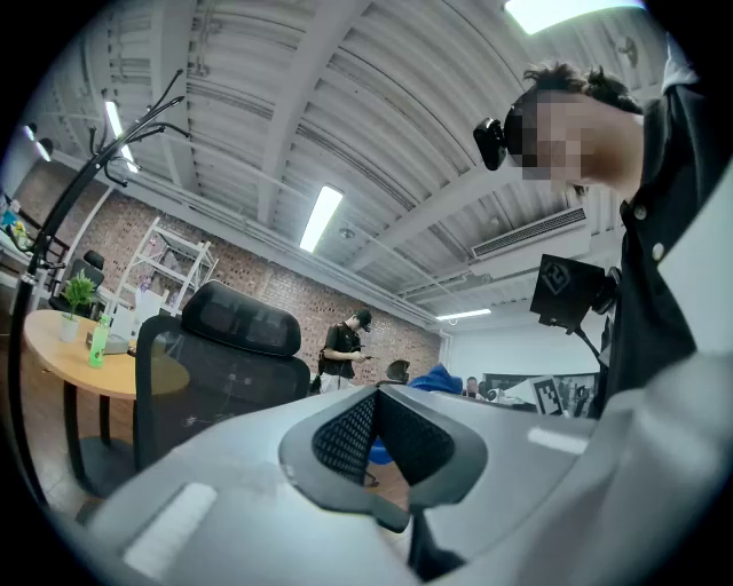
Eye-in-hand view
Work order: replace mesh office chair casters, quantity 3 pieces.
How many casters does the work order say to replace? 3 pieces
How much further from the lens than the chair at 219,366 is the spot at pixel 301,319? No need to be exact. 2.4 m
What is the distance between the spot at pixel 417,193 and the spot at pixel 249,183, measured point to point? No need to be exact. 2.3 m
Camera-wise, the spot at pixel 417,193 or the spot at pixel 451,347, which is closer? the spot at pixel 417,193
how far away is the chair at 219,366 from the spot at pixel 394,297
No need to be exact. 3.2 m
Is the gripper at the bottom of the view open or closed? There is a gap between the dark padded parts, but it isn't clear whether the gripper is open or closed.
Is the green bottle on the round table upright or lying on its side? The green bottle is standing upright.
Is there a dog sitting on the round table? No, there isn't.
